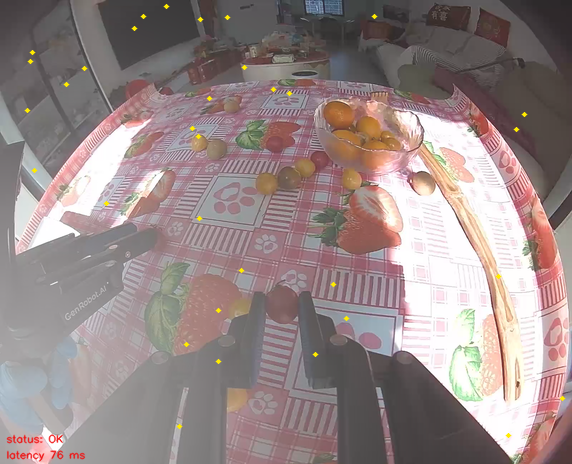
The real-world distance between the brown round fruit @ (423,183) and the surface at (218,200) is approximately 21 centimeters.
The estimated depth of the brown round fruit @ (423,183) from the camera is 18 centimeters.
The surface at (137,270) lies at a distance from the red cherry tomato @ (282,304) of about 16 centimeters.
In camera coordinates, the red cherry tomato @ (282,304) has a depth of 11 centimeters.
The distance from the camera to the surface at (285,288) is 12 centimeters.
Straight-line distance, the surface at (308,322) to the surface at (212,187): 19 centimeters.
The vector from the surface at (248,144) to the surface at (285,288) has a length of 22 centimeters.
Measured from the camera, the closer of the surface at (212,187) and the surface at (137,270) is the surface at (137,270).
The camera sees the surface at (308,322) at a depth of 9 centimeters.
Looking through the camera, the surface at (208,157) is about 26 centimeters away.
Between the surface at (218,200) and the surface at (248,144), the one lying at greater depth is the surface at (248,144).
